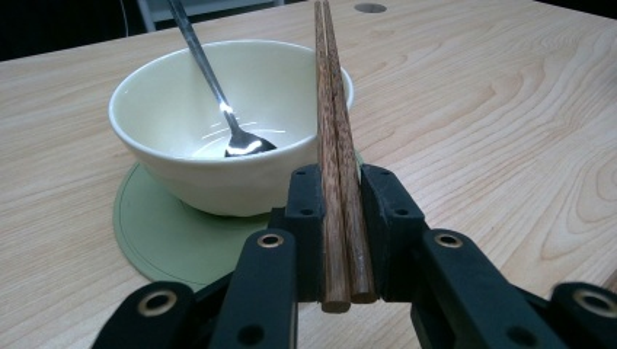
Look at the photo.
The distance between the camera and the spot at (16, 192) comes out to 19.9 cm.
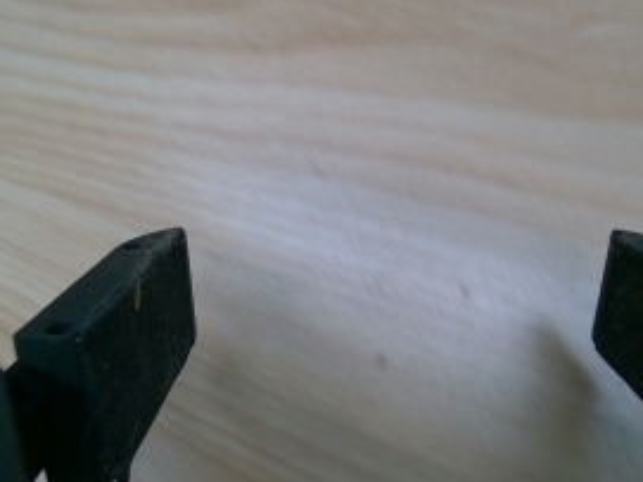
The distance between the camera and the spot at (240, 238) comes out to 12.4 cm.
